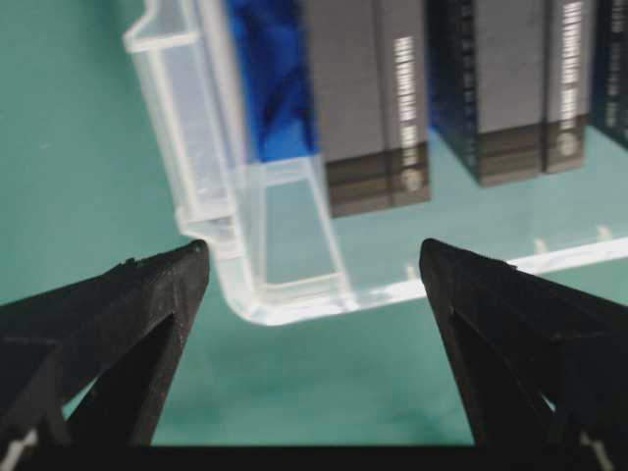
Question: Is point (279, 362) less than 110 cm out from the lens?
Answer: yes

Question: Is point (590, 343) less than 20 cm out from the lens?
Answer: yes

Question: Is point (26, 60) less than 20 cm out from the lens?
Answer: no

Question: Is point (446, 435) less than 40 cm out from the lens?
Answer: no

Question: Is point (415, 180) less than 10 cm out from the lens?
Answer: no

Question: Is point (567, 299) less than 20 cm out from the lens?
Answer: yes

